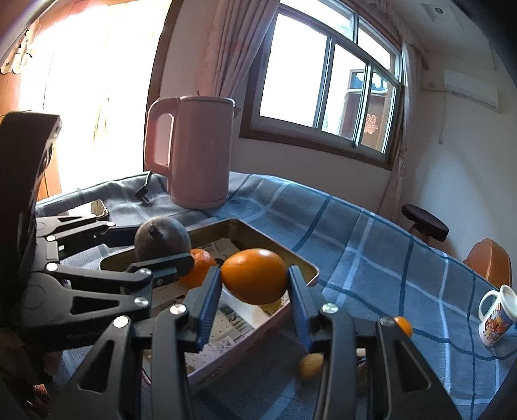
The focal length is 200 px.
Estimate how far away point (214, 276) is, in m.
0.10
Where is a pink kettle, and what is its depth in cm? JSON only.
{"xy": [196, 171], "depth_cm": 36.8}
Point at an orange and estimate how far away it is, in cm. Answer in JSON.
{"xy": [254, 274], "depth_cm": 10.4}
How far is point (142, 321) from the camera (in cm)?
6.9
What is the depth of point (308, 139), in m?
1.28
